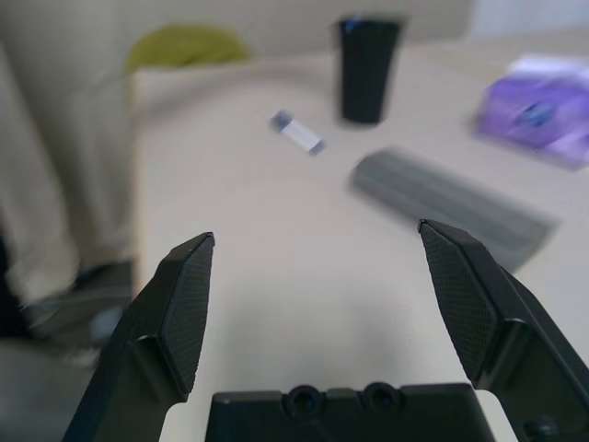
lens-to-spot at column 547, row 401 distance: 0.069 m
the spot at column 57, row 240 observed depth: 1.100 m
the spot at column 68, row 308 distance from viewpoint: 1.144 m
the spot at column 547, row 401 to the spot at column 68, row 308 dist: 1.335 m
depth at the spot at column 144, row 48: 0.953 m
